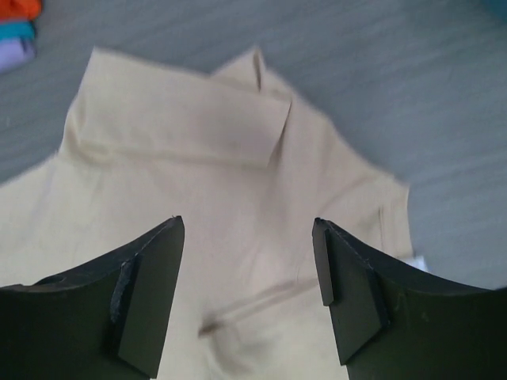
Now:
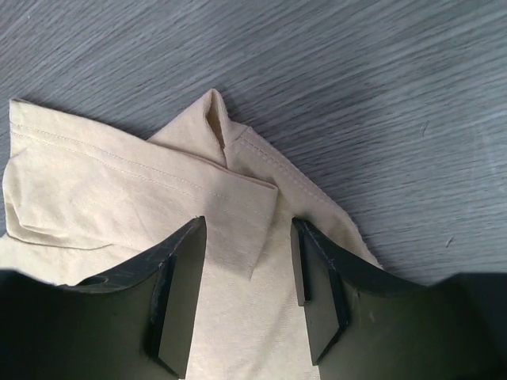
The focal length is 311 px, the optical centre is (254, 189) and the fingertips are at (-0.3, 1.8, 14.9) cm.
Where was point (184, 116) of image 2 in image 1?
[237, 62]
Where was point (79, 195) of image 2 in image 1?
[139, 117]
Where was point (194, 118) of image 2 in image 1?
[243, 63]
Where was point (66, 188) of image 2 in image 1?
[128, 113]
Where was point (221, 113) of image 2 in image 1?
[260, 62]
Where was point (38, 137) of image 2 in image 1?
[110, 76]
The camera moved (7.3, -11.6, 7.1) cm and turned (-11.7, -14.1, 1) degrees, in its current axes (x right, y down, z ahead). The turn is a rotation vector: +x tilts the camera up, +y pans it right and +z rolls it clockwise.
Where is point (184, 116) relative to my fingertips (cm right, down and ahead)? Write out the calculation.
In image 1: (237, 62)
Lens distortion: small
Corrected for the turn = (237, 62) rotated by (11.7, 14.1, -1) degrees = (314, -24)
Disparity in y = -24 - 116 = -140 px
Pixels from centre = -24 - 189 = -213 px
Depth = (focal length × move down - pixels from centre × move ahead) / disparity = (311 × (-11.6) - (-213) × 7.1) / (-140) = (-3607.6 - (-1512.3)) / (-140) = -2095.3 / (-140) = 15.0 cm
Right of the camera = (x - centre x) × depth / focal length = (184 - 254) × 15.0 / 311 = -3.4 cm
Down from the camera = (y - centre y) × depth / focal length = (116 - 189) × 15.0 / 311 = -3.5 cm
From the fingertips = (right, down, depth) - fingertips = (-3.4, -3.5, 15.0) - (-0.3, 1.8, 14.9) = (-3.1, -5.3, 0.1) cm
Between the fingers? no
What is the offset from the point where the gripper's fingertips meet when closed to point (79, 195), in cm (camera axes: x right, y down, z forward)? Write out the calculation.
In image 1: (139, 117)
Lens distortion: small
Corrected for the turn = (139, 117) rotated by (11.7, 14.1, -1) degrees = (214, 54)
Disparity in y = 54 - 195 = -141 px
Pixels from centre = 54 - 189 = -135 px
Depth = (focal length × move down - pixels from centre × move ahead) / disparity = (311 × (-11.6) - (-135) × 7.1) / (-141) = (-3607.6 - (-958.5)) / (-141) = -2649.1 / (-141) = 18.8 cm
Right of the camera = (x - centre x) × depth / focal length = (79 - 254) × 18.8 / 311 = -10.6 cm
Down from the camera = (y - centre y) × depth / focal length = (195 - 189) × 18.8 / 311 = 0.4 cm
From the fingertips = (right, down, depth) - fingertips = (-10.6, 0.4, 18.8) - (-0.3, 1.8, 14.9) = (-10.3, -1.4, 3.9) cm
Between the fingers? no
